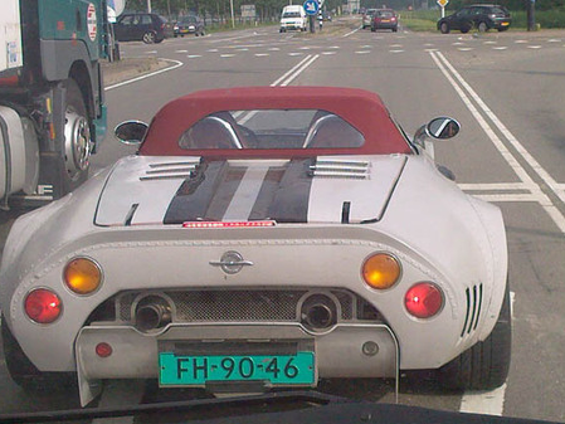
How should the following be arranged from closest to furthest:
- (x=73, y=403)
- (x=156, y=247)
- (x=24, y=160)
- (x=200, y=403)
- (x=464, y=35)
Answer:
(x=200, y=403), (x=156, y=247), (x=73, y=403), (x=24, y=160), (x=464, y=35)

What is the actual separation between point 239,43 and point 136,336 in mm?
47077

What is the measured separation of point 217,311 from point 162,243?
34cm

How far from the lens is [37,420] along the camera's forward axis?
9.61 ft

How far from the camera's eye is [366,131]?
5.23 m

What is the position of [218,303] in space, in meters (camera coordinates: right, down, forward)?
(-0.24, 0.35, 3.85)

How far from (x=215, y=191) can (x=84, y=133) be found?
6411 millimetres

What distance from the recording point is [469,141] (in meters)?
14.3

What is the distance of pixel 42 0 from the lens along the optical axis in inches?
358

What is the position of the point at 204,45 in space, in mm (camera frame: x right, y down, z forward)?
(-3674, -7833, 48352)

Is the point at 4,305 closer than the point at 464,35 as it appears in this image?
Yes

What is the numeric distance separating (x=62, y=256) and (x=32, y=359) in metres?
0.47

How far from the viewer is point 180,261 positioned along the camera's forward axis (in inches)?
145

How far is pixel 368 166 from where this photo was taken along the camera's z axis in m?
4.73

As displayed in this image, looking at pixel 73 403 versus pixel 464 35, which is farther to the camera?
pixel 464 35

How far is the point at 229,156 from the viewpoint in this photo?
512cm

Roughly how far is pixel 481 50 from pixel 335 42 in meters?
12.3

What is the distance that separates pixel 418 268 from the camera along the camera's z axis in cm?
370

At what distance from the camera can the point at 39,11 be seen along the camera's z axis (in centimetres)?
905

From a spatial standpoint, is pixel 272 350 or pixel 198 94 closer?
pixel 272 350

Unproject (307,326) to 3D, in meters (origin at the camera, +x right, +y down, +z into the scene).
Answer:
(0.09, 0.42, 3.78)

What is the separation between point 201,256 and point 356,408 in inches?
40.4

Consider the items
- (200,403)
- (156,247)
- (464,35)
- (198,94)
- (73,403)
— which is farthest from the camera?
(464,35)
